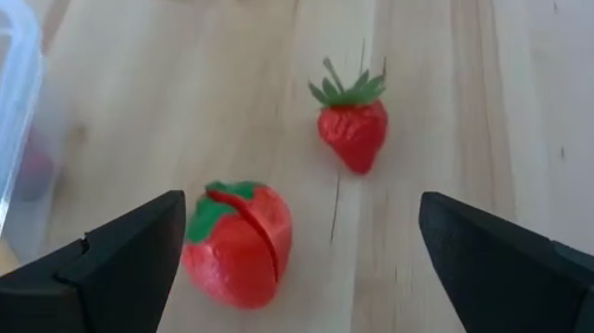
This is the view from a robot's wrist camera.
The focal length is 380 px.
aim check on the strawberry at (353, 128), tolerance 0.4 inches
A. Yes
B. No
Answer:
B
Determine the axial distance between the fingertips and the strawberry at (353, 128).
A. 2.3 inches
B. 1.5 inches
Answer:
A
